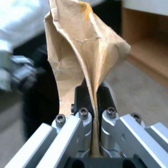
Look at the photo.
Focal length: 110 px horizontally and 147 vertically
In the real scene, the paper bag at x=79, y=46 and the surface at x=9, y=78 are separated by 305mm, point to point.
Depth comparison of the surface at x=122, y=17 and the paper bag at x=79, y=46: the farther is the surface at x=122, y=17.
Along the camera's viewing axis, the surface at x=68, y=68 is 155mm out.
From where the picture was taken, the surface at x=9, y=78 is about 333mm away.
